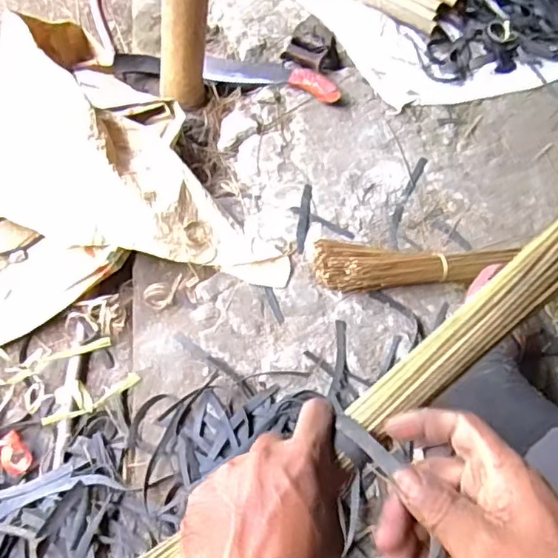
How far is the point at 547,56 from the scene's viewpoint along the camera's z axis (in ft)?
4.177

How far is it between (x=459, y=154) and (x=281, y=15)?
1.598 feet

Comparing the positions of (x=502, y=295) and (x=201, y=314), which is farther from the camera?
(x=201, y=314)

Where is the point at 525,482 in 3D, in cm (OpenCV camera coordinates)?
(12.4, 10.3, 29.6)

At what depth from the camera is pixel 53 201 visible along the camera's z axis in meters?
0.922

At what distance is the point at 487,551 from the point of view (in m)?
0.281

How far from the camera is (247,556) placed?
318mm

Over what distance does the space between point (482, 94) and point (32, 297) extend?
3.109 feet

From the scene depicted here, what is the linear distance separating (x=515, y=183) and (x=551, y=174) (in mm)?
82

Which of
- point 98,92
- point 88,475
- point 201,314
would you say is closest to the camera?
point 88,475

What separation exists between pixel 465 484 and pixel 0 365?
2.551ft

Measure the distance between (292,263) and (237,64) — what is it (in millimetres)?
495

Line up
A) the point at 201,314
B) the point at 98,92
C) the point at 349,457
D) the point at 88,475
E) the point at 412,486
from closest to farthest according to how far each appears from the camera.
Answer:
the point at 412,486 < the point at 349,457 < the point at 88,475 < the point at 201,314 < the point at 98,92

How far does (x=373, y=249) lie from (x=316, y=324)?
163 mm

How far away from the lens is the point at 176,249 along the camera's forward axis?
2.980 ft

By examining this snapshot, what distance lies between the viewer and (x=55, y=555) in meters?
0.735

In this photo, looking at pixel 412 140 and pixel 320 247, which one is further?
pixel 412 140

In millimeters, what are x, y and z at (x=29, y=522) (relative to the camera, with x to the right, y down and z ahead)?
(-324, 316, 765)

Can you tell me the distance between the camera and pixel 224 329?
2.860 feet

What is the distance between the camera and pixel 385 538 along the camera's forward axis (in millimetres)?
328

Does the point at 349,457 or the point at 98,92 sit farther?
the point at 98,92

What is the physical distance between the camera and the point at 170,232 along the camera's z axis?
0.904 m

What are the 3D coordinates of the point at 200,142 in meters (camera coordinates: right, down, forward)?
(-0.147, -0.254, 1.094)
